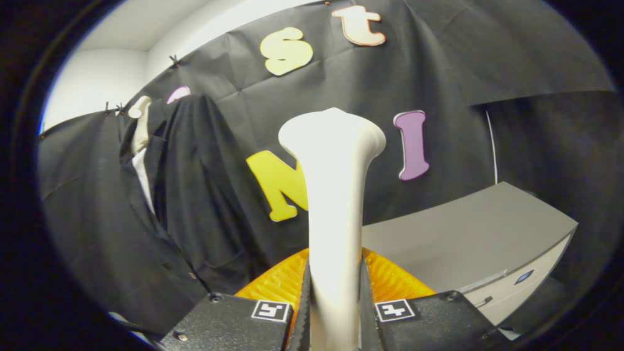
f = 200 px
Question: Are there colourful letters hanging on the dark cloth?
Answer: Yes, there are several.

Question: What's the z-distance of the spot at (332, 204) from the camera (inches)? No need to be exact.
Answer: about 5 in

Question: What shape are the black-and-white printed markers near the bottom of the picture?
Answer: Square

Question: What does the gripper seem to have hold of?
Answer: It seems to be holding a long, smooth white object with a flared, rounded top.

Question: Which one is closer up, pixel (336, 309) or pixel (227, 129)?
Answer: pixel (336, 309)

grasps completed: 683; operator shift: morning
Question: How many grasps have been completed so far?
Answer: 683 grasps have been completed.

